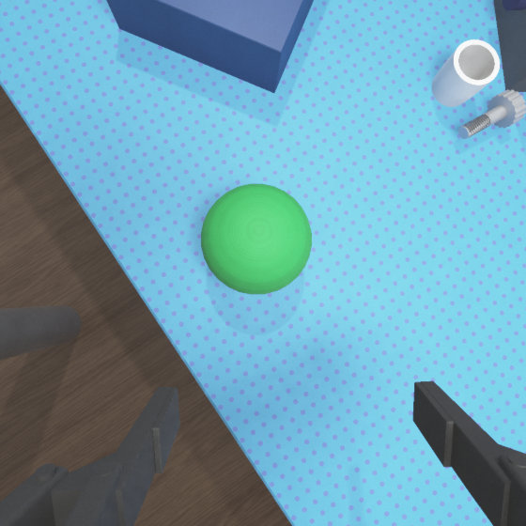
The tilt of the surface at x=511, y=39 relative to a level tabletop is 90 degrees.
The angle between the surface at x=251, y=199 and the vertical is 56 degrees.
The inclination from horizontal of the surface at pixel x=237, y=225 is 22 degrees.
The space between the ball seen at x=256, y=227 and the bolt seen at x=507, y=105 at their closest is 13.4 cm.
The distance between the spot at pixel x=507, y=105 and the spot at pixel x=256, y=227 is 20.6 cm.
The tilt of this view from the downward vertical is 6 degrees.
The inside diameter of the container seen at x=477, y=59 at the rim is 2.5 cm.
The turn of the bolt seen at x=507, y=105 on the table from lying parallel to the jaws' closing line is 28 degrees.
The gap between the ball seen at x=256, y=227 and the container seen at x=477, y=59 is 14.0 cm.
